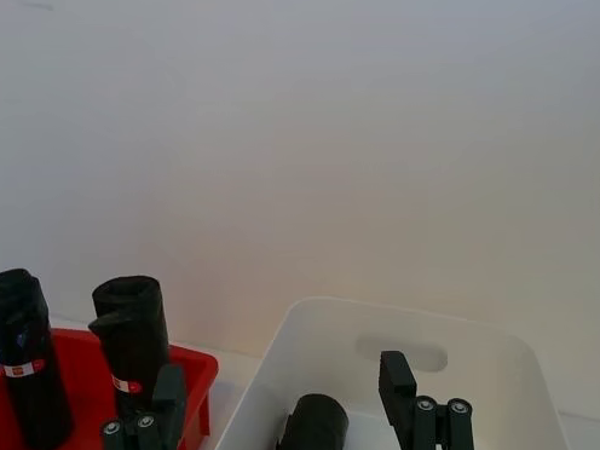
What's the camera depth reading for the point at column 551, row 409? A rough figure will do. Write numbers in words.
Twelve inches
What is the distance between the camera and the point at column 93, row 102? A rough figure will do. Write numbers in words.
Eighteen inches
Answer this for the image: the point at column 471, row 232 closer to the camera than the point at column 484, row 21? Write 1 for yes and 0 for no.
0
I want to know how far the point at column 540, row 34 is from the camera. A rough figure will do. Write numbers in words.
Fourteen inches
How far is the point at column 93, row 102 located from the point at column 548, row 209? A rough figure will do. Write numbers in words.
Sixteen inches
